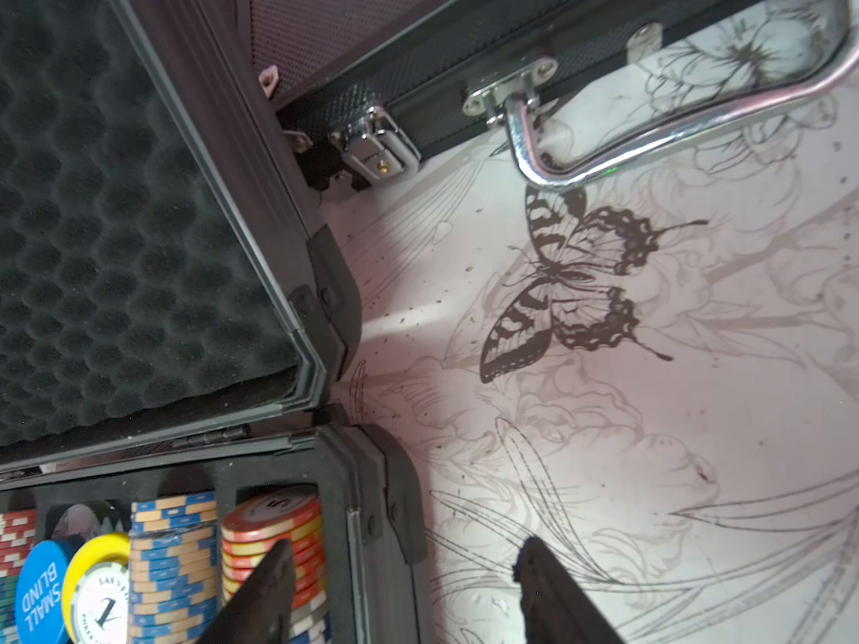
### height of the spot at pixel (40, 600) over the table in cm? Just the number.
5.6

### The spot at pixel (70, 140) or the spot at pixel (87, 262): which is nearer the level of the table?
spot at pixel (87, 262)

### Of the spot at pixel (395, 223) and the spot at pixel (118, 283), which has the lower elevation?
spot at pixel (395, 223)

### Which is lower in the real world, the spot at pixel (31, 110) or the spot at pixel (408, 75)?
spot at pixel (408, 75)

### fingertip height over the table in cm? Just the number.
6.9

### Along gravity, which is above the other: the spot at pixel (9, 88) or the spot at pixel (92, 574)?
spot at pixel (9, 88)

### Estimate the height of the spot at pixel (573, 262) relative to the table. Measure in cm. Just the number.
0.0

